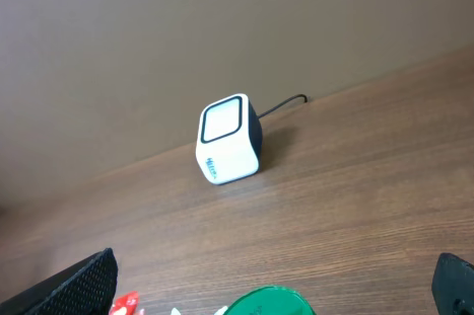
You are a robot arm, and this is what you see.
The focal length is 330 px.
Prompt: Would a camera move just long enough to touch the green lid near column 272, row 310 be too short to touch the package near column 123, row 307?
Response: Yes

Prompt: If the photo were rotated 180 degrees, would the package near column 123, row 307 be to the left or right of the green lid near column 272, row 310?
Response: Right

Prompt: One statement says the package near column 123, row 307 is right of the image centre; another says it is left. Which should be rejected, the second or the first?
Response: The first

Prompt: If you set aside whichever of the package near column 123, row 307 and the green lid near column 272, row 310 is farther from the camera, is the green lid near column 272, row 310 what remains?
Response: Yes

